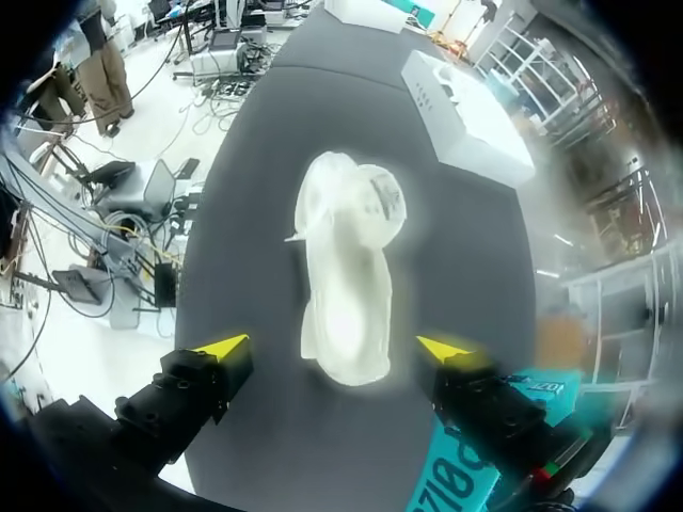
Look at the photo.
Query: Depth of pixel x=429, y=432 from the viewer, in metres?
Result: roughly 0.259 m
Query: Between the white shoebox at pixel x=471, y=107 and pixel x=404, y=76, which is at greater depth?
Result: pixel x=404, y=76
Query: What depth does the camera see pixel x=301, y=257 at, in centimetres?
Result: roughly 29.4 cm
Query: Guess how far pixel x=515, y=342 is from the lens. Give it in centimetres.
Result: roughly 33.3 cm
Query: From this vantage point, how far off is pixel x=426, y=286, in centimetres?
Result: roughly 32.0 cm
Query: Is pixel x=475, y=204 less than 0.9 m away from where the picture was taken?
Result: yes
